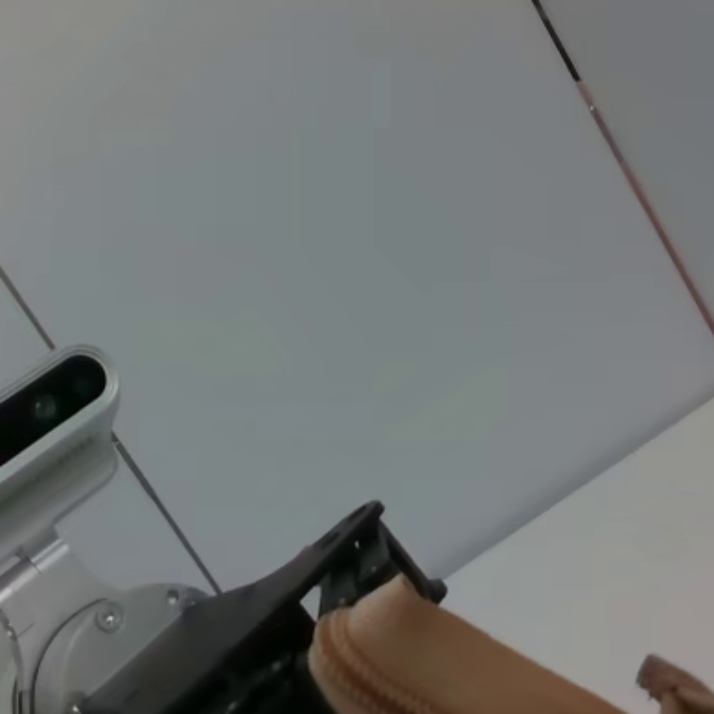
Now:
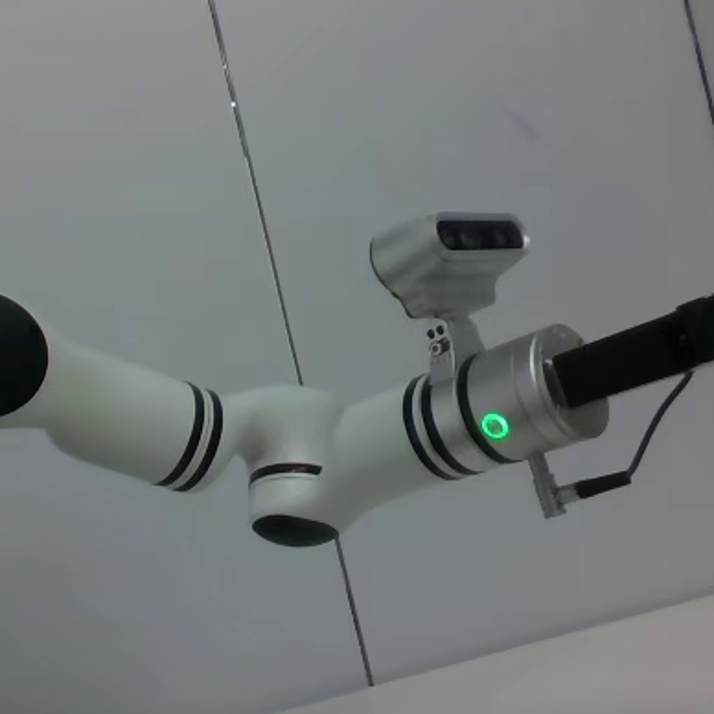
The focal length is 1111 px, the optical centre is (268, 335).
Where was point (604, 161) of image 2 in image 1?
out of view
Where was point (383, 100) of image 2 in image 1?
[53, 8]
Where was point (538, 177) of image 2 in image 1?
[279, 40]
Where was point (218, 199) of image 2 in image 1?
out of view
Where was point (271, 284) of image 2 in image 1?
out of view
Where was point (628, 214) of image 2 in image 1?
[401, 48]
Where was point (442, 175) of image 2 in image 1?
[160, 79]
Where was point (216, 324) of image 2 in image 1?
out of view
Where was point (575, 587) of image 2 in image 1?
[466, 501]
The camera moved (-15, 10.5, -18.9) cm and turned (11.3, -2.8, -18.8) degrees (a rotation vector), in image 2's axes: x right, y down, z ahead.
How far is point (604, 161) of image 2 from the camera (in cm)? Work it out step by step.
Same point in image 1: out of view, so can't triangulate
Estimated depth ≈ 97.2 cm
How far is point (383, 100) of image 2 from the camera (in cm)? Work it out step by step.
Same point in image 1: (53, 8)
Lens distortion: small
With the camera's turn undone = (53, 8) rotated by (-11.3, 2.8, 18.8) degrees = (192, 193)
Parallax in x = 192 − 383 = -191 px
Pixels from centre = 192 − 268 = -76 px
Depth = (focal length × move right − pixels from centre × move ahead) / parallax = (1111 × (-15) − (-76) × (-18.9)) / (-191) = (-16665 − 1436.4) / (-191) = -18101.4 / (-191) = 94.8 cm
